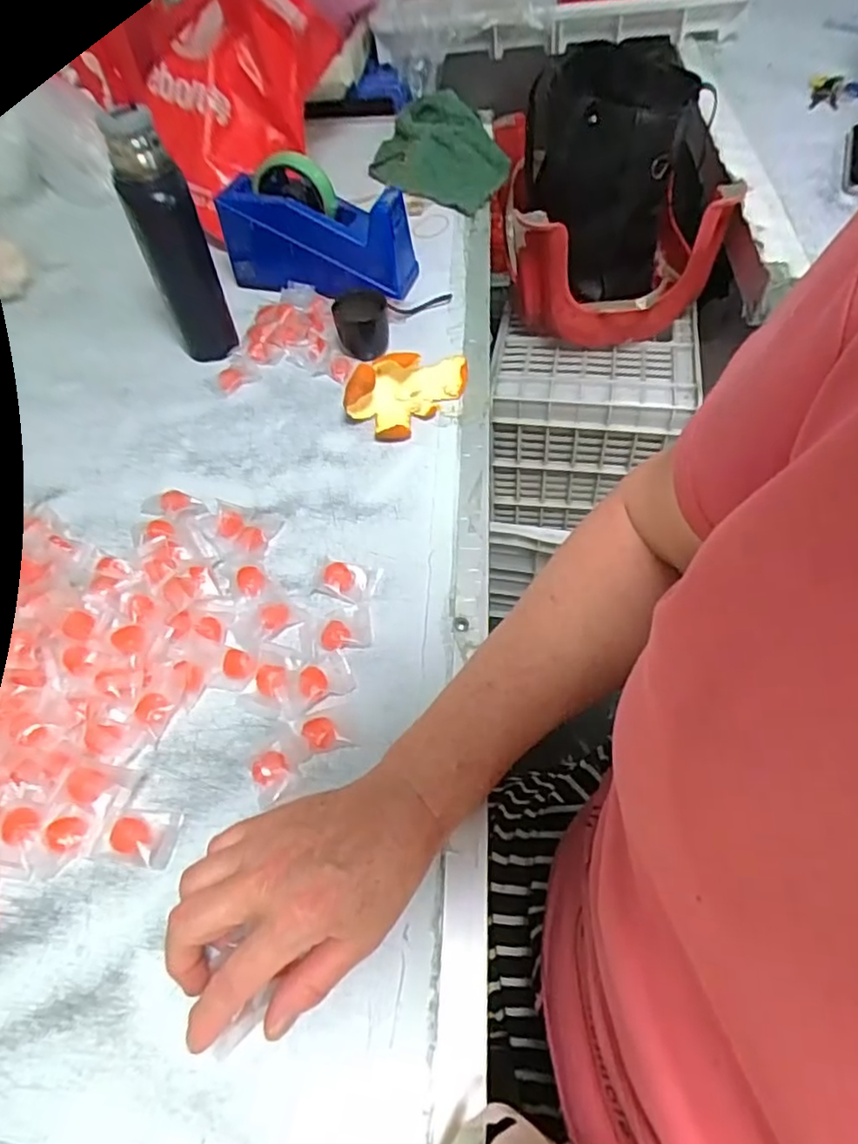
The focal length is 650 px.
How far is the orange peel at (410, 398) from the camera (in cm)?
59.3
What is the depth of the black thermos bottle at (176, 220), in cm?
59.5
